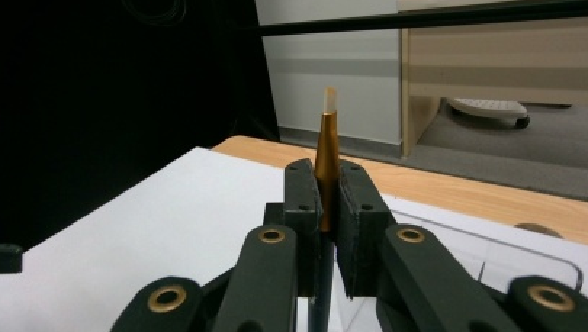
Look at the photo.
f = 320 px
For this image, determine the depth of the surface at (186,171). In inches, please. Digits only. 21.6
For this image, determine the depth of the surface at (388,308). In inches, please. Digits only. 2.8
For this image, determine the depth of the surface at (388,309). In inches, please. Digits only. 2.8
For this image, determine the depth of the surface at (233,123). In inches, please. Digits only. 64.8
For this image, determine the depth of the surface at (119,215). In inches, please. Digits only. 18.5
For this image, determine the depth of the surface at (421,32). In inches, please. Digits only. 48.6
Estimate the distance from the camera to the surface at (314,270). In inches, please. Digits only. 3.2
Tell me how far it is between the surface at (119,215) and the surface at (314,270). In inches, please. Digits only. 18.6
